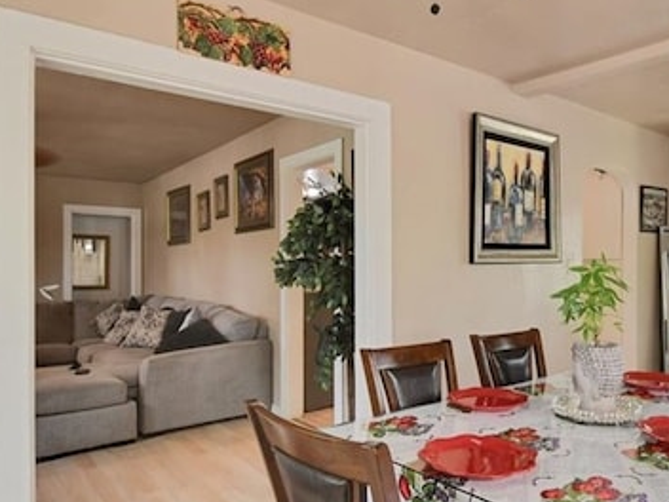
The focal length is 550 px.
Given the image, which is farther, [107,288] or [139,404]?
[107,288]

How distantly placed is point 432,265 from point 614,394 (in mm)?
1600

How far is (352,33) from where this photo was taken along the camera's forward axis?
9.49 feet

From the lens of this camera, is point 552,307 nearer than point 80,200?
Yes

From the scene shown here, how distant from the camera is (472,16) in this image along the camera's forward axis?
2644 millimetres

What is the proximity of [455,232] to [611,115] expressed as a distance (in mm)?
2065

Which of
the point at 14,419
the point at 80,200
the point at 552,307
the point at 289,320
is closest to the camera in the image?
the point at 14,419

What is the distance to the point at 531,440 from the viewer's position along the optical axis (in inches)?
58.7

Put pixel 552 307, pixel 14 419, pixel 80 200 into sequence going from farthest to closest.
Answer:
pixel 80 200 > pixel 552 307 > pixel 14 419

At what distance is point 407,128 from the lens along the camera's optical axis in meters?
3.11

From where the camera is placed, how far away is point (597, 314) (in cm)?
161

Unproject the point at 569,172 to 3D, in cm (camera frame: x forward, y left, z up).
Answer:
(398, -180, 60)

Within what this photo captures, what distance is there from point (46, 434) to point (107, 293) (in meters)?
4.46

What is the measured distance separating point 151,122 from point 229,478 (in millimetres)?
3051

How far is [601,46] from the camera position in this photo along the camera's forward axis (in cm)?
289

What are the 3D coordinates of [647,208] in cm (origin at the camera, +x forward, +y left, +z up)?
(466, -286, 39)

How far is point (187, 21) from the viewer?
95.4 inches

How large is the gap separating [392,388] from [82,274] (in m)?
6.89

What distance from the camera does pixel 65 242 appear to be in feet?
25.3

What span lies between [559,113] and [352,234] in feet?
6.18

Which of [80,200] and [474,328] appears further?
[80,200]

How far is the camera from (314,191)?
171 inches

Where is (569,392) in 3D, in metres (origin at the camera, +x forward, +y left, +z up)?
(1.99, -0.91, -0.55)
